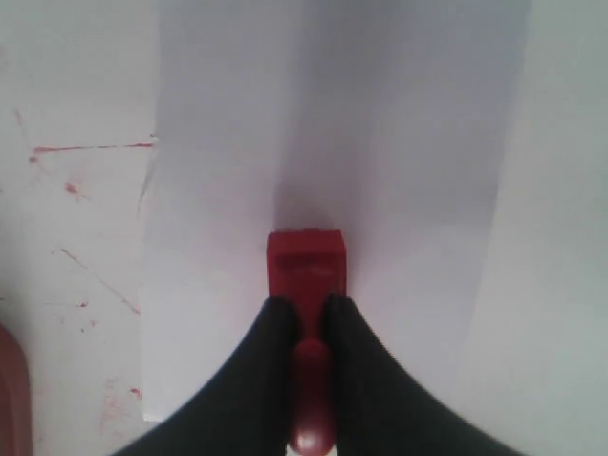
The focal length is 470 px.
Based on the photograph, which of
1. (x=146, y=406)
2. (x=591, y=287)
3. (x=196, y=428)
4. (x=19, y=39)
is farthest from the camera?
(x=146, y=406)

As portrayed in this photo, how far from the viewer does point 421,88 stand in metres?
0.136

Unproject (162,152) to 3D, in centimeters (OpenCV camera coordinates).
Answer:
(-4.4, -2.3, 14.4)

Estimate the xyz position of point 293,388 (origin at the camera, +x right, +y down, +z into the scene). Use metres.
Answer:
(-0.002, 0.035, 0.104)

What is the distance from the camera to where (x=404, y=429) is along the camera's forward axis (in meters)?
0.066

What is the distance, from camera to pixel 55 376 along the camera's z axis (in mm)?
175

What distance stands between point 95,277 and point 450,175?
0.397 feet

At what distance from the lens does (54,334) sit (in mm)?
168

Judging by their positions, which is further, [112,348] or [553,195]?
[112,348]

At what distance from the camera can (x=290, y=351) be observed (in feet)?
0.346

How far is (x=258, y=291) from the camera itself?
0.161m

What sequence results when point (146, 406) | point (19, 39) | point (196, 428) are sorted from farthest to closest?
point (146, 406) > point (19, 39) > point (196, 428)

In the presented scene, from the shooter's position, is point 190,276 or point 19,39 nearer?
point 19,39

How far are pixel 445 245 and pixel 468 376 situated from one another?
52mm

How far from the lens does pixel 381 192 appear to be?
0.485 ft

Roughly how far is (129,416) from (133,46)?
13.3 cm

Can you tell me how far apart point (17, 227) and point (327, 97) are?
0.107m

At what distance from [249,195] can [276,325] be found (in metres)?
0.059

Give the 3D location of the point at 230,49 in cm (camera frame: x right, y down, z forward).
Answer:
(-2.1, -5.1, 13.3)

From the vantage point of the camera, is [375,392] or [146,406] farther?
[146,406]

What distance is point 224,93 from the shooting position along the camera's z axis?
137 millimetres

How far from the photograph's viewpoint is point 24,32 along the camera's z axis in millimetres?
132

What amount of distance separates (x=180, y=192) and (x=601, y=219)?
0.438 ft
